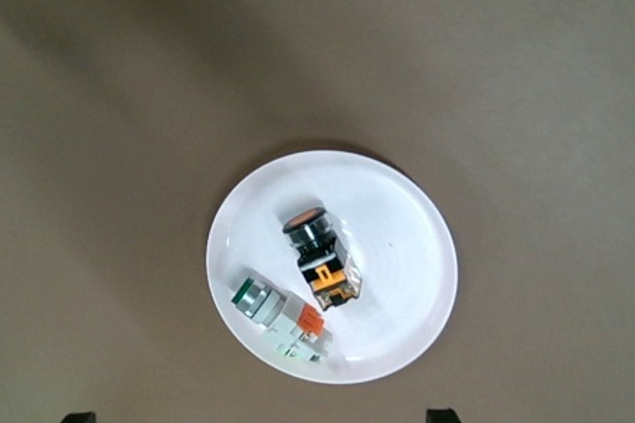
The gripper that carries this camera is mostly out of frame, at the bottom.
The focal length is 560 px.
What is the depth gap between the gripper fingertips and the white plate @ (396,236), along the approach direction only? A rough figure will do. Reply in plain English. 24 cm in the pointing direction.
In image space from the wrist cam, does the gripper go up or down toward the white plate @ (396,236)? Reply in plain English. I'd say up.
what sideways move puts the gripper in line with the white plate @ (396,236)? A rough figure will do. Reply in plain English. From here, 8 cm right.
